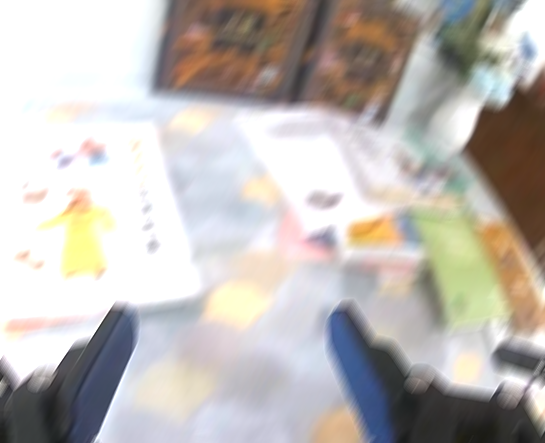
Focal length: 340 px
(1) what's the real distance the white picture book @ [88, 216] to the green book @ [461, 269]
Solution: 44.6 cm
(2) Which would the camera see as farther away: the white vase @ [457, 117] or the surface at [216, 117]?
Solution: the white vase @ [457, 117]
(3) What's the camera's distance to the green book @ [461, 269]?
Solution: 40.2 cm
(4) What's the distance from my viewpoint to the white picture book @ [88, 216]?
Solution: 27.4 cm
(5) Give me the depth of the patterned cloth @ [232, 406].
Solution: 23.3 cm
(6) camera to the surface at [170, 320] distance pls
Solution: 25.8 cm
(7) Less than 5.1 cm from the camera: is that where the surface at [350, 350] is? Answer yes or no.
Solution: no
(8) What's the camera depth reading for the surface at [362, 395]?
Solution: 8.6 cm
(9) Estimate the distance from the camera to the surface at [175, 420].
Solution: 21.1 cm
